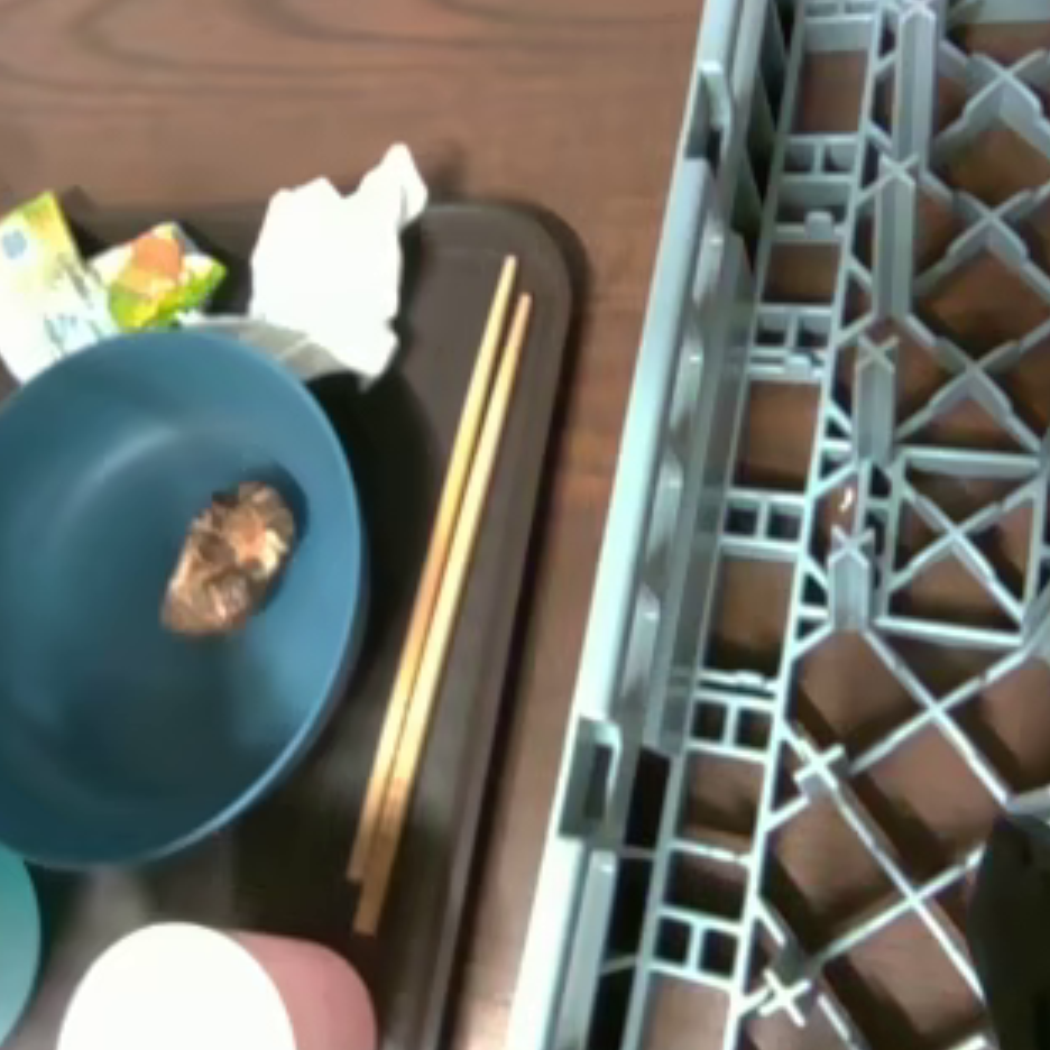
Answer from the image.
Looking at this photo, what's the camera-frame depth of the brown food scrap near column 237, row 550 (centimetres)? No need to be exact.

41 cm.

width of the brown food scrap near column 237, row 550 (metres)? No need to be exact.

0.04 m.

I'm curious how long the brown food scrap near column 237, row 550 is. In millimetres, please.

60 mm.

